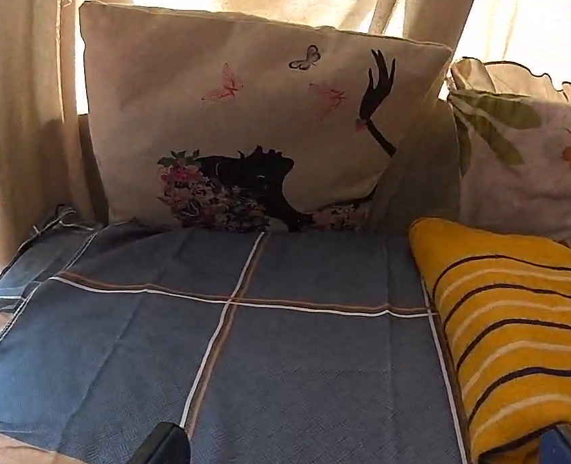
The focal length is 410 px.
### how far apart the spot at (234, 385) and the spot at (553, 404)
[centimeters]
21.3 cm

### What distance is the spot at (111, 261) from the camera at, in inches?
16.9 in

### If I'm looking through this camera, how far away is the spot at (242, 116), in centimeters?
38.6 cm

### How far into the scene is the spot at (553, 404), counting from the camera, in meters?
0.181 m

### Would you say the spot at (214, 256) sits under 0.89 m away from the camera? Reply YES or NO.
YES

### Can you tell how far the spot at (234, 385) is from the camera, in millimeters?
281 mm

